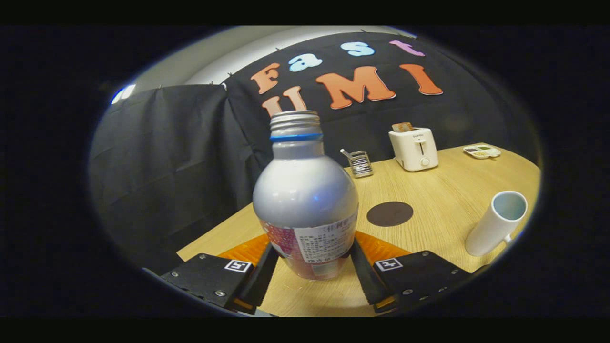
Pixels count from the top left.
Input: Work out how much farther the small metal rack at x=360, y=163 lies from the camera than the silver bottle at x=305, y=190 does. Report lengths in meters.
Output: about 0.496 m
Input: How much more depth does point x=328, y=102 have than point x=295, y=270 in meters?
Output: about 0.610 m
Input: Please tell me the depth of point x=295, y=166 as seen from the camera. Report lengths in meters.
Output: about 0.084 m
